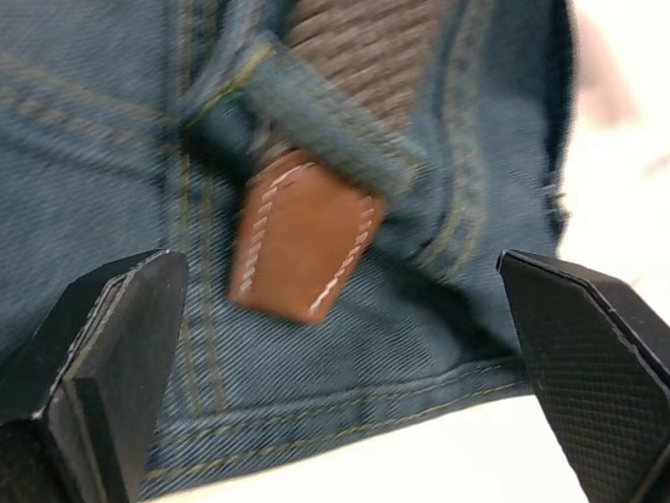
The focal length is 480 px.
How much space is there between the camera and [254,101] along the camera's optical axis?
94 millimetres

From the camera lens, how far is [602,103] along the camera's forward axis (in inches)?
8.81

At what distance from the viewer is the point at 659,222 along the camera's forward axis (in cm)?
24.6

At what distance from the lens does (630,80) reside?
240mm

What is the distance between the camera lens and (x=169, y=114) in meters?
0.099

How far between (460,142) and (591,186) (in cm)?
10.0

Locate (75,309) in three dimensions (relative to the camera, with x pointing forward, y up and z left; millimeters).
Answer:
(65, -8, 36)

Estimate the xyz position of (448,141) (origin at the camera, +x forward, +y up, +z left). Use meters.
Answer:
(0.143, 0.033, -0.034)

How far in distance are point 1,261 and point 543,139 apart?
17.9 centimetres

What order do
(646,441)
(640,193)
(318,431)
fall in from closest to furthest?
(646,441) < (318,431) < (640,193)

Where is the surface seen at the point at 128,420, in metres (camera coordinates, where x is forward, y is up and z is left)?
(0.067, -0.024, 0.030)

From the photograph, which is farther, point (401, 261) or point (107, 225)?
point (401, 261)

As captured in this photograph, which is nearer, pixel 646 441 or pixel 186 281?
pixel 646 441

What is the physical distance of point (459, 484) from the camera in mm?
154

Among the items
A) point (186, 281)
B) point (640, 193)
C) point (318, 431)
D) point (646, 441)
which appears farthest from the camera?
point (640, 193)

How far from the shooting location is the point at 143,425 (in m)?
0.073

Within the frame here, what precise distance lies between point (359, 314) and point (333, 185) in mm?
42

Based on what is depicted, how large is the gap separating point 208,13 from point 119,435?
0.086 metres

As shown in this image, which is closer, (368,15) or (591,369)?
(591,369)

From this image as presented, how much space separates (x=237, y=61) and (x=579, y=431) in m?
0.089

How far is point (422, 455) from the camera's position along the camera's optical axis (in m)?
0.146

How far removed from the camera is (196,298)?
107 millimetres

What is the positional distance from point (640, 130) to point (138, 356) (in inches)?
10.31
